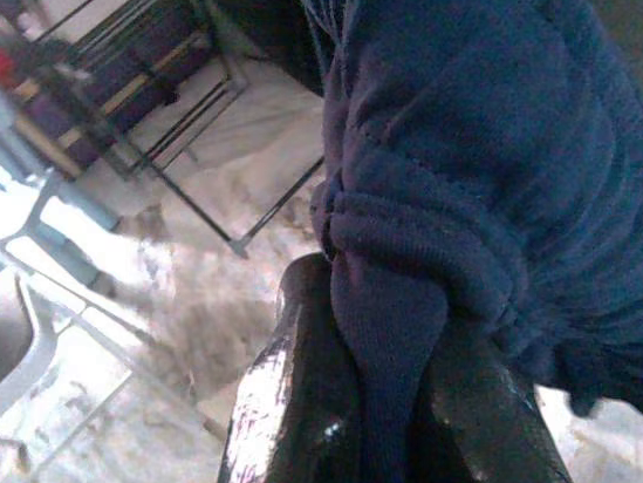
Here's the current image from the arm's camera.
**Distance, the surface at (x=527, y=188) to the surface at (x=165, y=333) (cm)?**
123 cm

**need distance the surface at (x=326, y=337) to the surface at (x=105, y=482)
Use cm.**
116 cm

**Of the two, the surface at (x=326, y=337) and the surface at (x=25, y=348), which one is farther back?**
the surface at (x=25, y=348)

